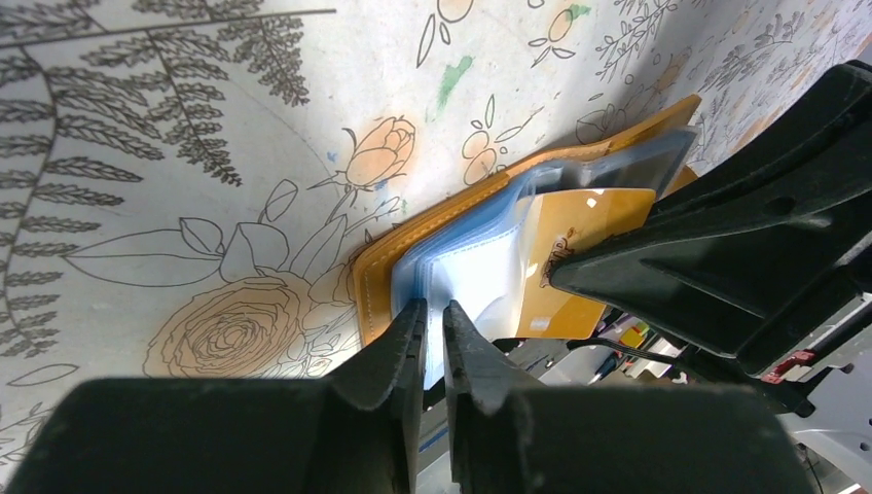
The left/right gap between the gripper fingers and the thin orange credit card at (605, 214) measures 6 cm right.
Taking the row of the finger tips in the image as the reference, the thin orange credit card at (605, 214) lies above it.
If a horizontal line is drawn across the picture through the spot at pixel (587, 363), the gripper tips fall above it.
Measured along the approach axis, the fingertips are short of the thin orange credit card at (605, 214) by 3 cm.
